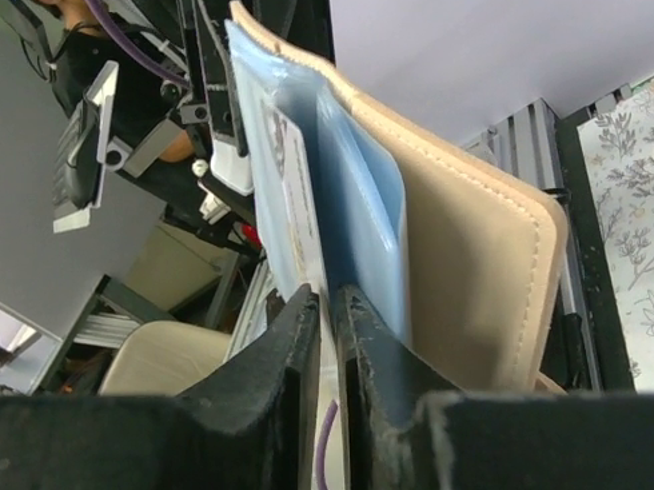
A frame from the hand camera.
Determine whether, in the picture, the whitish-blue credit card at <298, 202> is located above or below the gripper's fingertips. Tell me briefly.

The whitish-blue credit card at <298, 202> appears above the gripper's fingertips in the picture.

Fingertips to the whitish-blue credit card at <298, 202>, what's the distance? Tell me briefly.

I'd put it at 2.5 cm.

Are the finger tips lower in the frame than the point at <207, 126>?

Yes.

